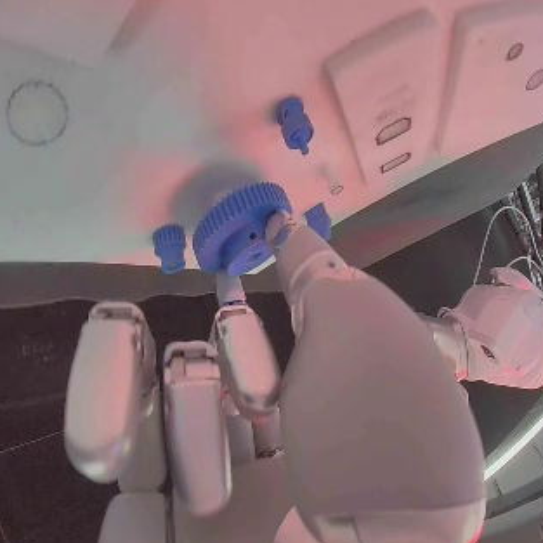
(1) How far away does pixel (434, 188) sit from the point where this was shot, in centimetres?
Solution: The range from the camera to pixel (434, 188) is 24.3 centimeters.
(2) Camera-to-pixel (160, 160) range, in centimetres?
Solution: The range from the camera to pixel (160, 160) is 10.0 centimeters.
(3) Answer this for the image: pixel (306, 193) closer to the camera than pixel (471, 198)? Return a boolean.
Solution: true
(4) How far from the camera would you say pixel (441, 151) is, in centimetres?
Solution: Pixel (441, 151) sits 15.5 centimeters from the camera.
(5) I'd like to know the distance between pixel (160, 160) and pixel (306, 193). (Unit: centimetres)
Solution: Between pixel (160, 160) and pixel (306, 193), the distance is 11.0 centimeters.
